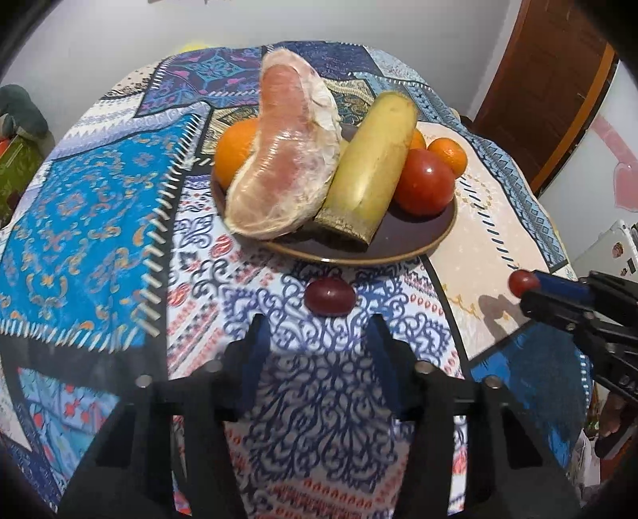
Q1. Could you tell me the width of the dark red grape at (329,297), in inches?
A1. 1.1 in, roughly.

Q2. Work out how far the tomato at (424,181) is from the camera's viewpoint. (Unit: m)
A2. 0.143 m, roughly.

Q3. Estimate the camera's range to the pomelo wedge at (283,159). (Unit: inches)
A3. Estimated at 4.5 in.

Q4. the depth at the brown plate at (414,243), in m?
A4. Roughly 0.138 m from the viewpoint.

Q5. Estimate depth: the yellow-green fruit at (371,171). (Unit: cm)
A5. 12.2 cm, roughly.

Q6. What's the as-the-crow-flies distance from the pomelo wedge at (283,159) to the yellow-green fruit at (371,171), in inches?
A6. roughly 1.8 in

